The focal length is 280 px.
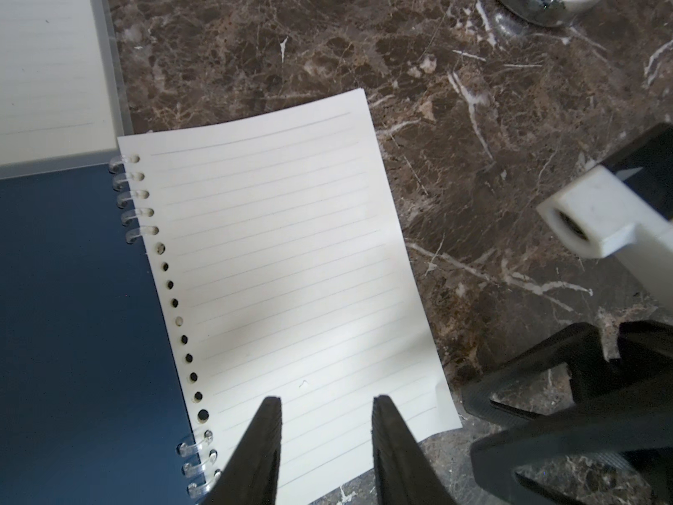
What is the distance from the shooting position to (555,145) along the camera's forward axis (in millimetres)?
238

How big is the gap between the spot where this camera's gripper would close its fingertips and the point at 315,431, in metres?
0.085

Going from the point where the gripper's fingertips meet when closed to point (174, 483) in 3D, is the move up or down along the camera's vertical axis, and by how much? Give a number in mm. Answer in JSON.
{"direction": "down", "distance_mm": 62}

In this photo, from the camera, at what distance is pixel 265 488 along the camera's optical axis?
0.239 feet

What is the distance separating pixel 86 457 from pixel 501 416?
0.728 ft

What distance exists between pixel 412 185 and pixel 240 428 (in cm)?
17.8

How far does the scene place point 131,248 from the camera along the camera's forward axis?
15.2 cm

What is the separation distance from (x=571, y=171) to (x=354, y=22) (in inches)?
8.08

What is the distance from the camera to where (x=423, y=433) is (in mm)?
181

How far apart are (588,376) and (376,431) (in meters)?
0.136

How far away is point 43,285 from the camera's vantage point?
5.50 inches

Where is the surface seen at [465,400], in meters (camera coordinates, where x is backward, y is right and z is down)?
(-0.177, 0.078, 0.084)

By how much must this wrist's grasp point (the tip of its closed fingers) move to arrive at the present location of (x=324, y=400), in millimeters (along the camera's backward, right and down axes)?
(-73, -4, 32)

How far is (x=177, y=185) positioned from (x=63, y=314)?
0.277 ft

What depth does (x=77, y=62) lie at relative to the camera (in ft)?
0.503

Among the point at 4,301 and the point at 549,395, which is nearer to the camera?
the point at 4,301

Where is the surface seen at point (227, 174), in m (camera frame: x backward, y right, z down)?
(-0.169, -0.066, -0.045)

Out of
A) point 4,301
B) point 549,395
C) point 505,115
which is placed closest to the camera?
point 4,301

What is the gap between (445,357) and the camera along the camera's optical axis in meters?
0.192

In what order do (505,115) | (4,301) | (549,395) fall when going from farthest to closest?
(505,115)
(549,395)
(4,301)

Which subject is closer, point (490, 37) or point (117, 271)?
point (117, 271)

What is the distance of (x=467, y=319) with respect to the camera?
0.199 metres

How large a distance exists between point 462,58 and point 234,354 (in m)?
0.261

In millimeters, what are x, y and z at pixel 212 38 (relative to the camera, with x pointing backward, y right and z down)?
(-178, -80, -129)

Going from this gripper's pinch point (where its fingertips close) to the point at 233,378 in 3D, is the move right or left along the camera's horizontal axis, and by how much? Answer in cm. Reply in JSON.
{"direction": "left", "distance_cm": 5.4}

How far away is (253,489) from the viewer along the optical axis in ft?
0.203
